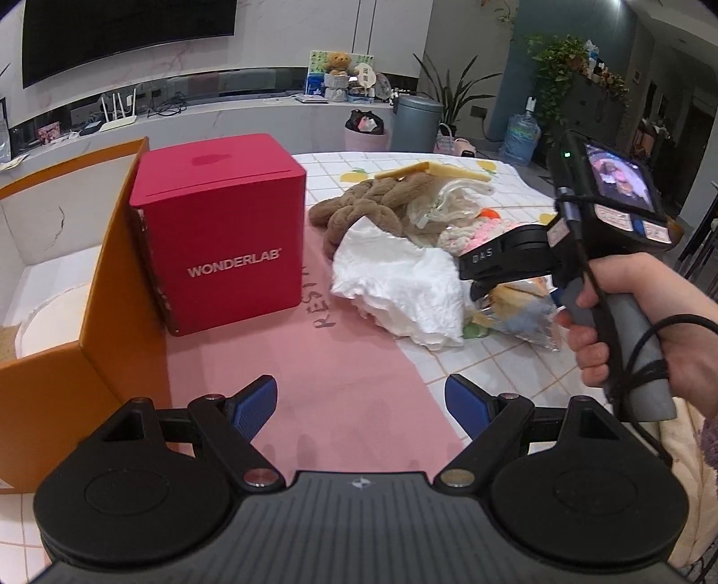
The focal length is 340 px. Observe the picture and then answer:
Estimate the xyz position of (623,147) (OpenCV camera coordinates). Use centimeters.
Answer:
(300.4, -176.2, 267.3)

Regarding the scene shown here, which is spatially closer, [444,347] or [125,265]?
[125,265]

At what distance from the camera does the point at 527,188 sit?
2.009 ft

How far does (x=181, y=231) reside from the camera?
7.21 inches

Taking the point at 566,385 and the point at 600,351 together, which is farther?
the point at 566,385

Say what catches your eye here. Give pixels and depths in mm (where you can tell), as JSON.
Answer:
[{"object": "pink mat", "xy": [314, 373], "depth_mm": 234}, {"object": "orange box", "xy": [59, 373]}, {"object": "red box", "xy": [225, 243], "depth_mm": 205}]

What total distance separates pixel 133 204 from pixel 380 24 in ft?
6.606

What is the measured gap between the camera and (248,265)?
0.227 metres

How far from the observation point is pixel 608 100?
6.899ft

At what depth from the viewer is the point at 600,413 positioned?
7.3 centimetres

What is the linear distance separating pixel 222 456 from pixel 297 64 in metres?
1.946

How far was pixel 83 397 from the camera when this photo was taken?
0.096 metres

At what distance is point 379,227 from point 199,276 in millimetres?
160

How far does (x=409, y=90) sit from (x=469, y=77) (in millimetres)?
475

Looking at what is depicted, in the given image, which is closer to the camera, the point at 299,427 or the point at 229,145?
the point at 299,427

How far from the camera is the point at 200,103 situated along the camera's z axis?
1.367m

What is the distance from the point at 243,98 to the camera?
1.451m

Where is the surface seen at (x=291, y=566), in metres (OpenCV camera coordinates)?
(-0.011, 0.041, 0.039)
